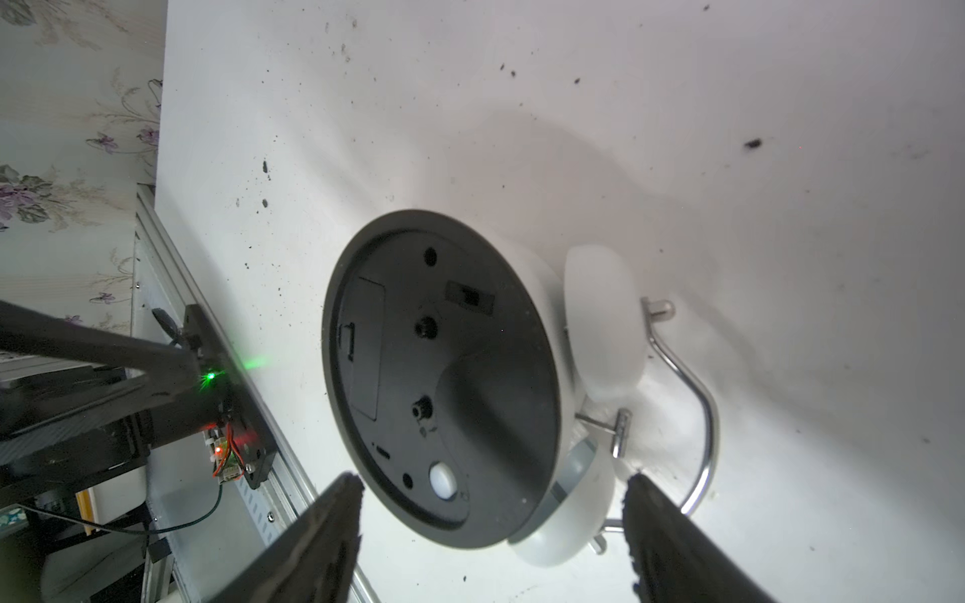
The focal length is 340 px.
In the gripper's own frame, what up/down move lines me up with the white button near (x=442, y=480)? 2.5 cm down
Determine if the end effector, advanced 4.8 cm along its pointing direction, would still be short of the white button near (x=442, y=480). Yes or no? no
